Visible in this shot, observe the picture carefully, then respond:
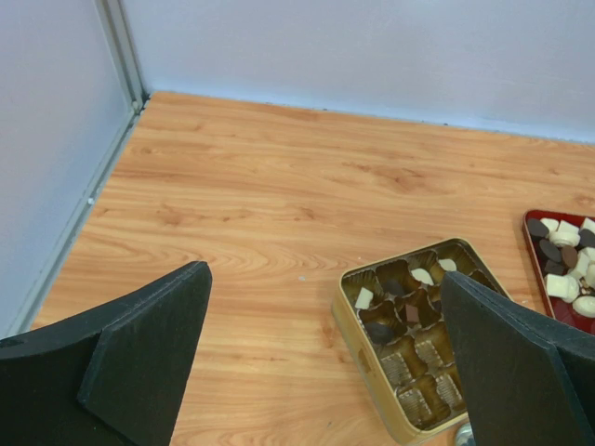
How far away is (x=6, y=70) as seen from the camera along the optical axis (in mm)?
452

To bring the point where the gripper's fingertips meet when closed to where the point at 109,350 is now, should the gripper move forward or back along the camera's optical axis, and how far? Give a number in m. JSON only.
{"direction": "back", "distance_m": 0.064}

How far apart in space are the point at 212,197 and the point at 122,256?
0.141 metres

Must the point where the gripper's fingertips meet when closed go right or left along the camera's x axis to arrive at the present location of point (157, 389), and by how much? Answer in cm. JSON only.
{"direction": "left", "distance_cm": 4.7}

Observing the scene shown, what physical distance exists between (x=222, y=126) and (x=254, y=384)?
42.2 centimetres

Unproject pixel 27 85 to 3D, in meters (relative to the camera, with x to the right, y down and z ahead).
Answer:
(-0.311, -0.159, 0.484)

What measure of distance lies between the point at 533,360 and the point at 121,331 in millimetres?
87

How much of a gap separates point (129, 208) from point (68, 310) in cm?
15.3

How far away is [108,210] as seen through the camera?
1.815 feet

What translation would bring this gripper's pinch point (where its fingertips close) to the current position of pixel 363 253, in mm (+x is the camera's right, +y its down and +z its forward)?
(78, 20, 384)

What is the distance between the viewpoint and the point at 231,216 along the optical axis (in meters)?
0.559

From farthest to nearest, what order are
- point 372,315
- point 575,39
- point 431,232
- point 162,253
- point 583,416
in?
point 575,39, point 431,232, point 162,253, point 372,315, point 583,416

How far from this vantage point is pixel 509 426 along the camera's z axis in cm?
8.8

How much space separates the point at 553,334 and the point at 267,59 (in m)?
0.677

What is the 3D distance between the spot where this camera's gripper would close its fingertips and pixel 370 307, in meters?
0.307

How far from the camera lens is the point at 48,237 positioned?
0.531m

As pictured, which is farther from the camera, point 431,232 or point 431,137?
point 431,137

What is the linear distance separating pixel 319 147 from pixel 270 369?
0.368 metres

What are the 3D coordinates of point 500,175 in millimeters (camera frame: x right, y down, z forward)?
(340, -80, 646)

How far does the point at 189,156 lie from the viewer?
0.626 metres

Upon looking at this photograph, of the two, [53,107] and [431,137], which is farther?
[431,137]

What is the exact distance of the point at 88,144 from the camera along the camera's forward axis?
2.004 ft

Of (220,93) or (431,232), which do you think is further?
(220,93)

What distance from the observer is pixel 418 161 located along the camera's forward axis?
0.654 m

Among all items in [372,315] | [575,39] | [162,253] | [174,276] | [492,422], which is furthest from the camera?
[575,39]

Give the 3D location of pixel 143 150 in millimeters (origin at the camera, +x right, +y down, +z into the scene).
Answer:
(-233, -111, 630)

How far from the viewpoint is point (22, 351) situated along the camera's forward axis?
0.068 m
